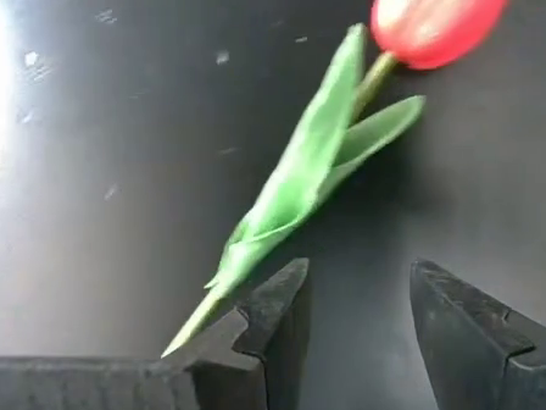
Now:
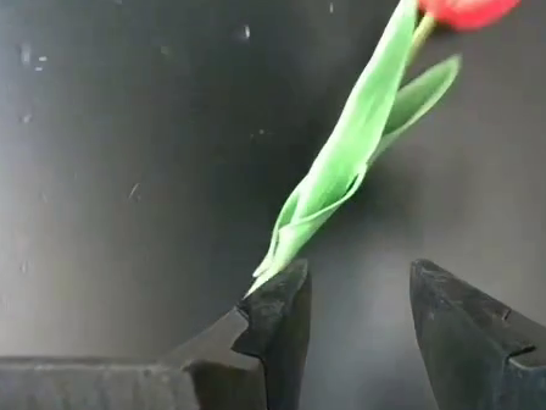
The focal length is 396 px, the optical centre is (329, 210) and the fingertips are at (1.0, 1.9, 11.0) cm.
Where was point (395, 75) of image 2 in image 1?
[339, 116]
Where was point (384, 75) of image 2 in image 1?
[328, 116]
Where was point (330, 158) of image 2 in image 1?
[280, 186]
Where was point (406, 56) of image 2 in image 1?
[355, 98]
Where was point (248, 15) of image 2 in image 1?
[224, 42]
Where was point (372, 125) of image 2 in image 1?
[319, 159]
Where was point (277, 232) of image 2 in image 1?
[228, 248]
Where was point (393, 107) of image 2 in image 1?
[341, 144]
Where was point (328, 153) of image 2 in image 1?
[277, 181]
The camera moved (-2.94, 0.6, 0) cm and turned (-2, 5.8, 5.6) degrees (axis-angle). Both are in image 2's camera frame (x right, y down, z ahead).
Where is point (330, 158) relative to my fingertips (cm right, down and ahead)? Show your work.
Same point in image 1: (280, 186)
Lens distortion: small
Corrected for the turn = (280, 186) rotated by (2, -5.8, -5.6) degrees = (236, 179)
Disparity in x = 236 - 330 = -94 px
Pixels from centre = 236 - 329 = -93 px
Depth = (focal length * move right - pixels from centre * move ahead) / disparity = (396 * (-2.94) - (-93) * 0) / (-94) = (-1164.24 - 0) / (-94) = -1164.24 / (-94) = 12.4 cm
Right of the camera = (x - centre x) * depth / focal length = (330 - 329) * 12.4 / 396 = 0.0 cm
Down from the camera = (y - centre y) * depth / focal length = (158 - 210) * 12.4 / 396 = -1.6 cm
From the fingertips = (right, down, depth) - fingertips = (0.0, -1.6, 12.4) - (1.0, 1.9, 11.0) = (-1.0, -3.5, 1.4) cm
Between the fingers? no
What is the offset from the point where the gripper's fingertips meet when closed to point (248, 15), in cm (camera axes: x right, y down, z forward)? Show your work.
Same point in image 1: (224, 42)
Lens distortion: small
Corrected for the turn = (224, 42) rotated by (2, -5.8, -5.6) degrees = (160, 33)
Disparity in x = 160 - 248 = -88 px
Pixels from centre = 160 - 329 = -169 px
Depth = (focal length * move right - pixels from centre * move ahead) / disparity = (396 * (-2.94) - (-169) * 0) / (-88) = (-1164.24 - 0) / (-88) = -1164.24 / (-88) = 13.2 cm
Right of the camera = (x - centre x) * depth / focal length = (248 - 329) * 13.2 / 396 = -2.7 cm
Down from the camera = (y - centre y) * depth / focal length = (15 - 210) * 13.2 / 396 = -6.5 cm
From the fingertips = (right, down, depth) - fingertips = (-2.7, -6.5, 13.2) - (1.0, 1.9, 11.0) = (-3.7, -8.4, 2.2) cm
Between the fingers? no
